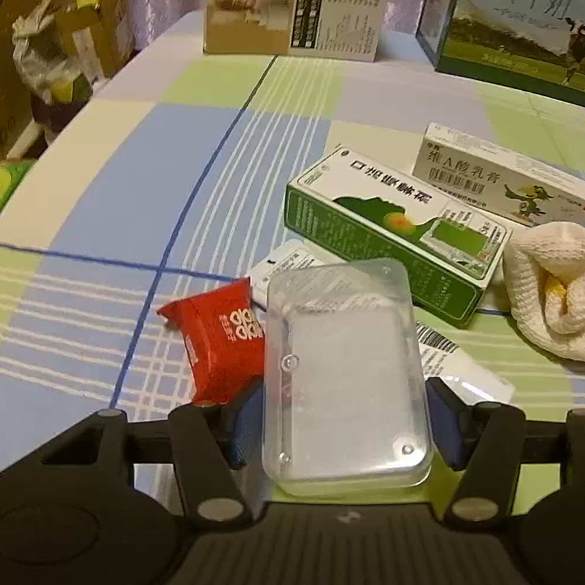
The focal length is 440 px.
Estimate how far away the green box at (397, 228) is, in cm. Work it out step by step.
Real size ≈ 11.2 cm
Opposite edges: (302, 173), (490, 281)
Size in pixels = √((490 - 302)² + (281 - 173)²) = 217 px
Distance from the camera = focal length × real size / size in pixels = 440 × 11.2 / 217 = 22.7 cm
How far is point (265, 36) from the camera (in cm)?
37.8
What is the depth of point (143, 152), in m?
0.269
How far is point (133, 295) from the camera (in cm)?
19.8
